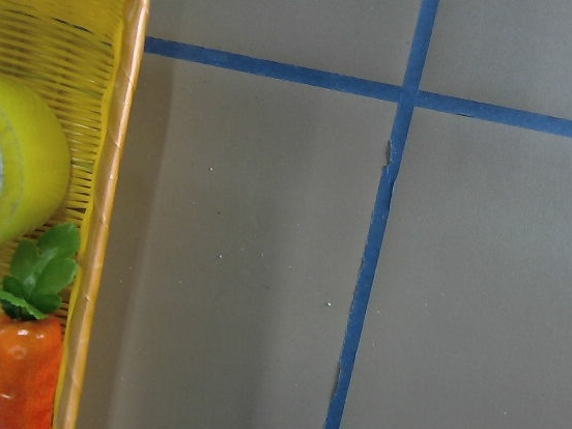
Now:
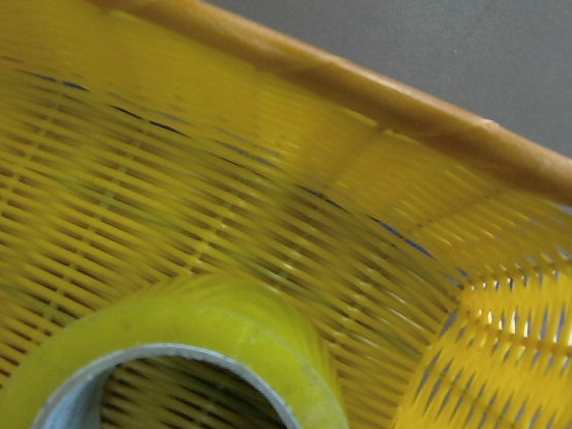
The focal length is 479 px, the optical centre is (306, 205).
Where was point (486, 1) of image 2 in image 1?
out of view
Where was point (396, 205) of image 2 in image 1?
[49, 1]
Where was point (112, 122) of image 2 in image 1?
out of view
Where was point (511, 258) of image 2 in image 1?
[110, 14]
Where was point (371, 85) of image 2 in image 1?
out of view
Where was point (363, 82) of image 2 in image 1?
out of view
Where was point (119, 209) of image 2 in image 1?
out of view
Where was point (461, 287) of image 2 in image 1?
[114, 48]
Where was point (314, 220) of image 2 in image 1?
[22, 28]
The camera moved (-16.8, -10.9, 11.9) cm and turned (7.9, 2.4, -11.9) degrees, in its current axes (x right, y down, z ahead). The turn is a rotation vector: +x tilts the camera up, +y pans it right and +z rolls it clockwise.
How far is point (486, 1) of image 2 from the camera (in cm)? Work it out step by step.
Match in image 1: out of view, so can't triangulate
Estimated depth ≈ 19.6 cm
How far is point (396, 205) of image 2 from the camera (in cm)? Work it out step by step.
Match in image 1: (49, 1)
Lens distortion: small
With the camera's turn undone = (49, 1) rotated by (-7.9, -2.4, 11.9) degrees = (77, 23)
Shift in x = 77 - 396 = -319 px
Pixels from centre = 77 - 306 = -229 px
Depth = (focal length * move right - pixels from centre * move ahead) / shift = (479 * (-16.8) - (-229) * 11.9) / (-319) = (-8047.2 - (-2725.1)) / (-319) = -5322.1 / (-319) = 16.7 cm
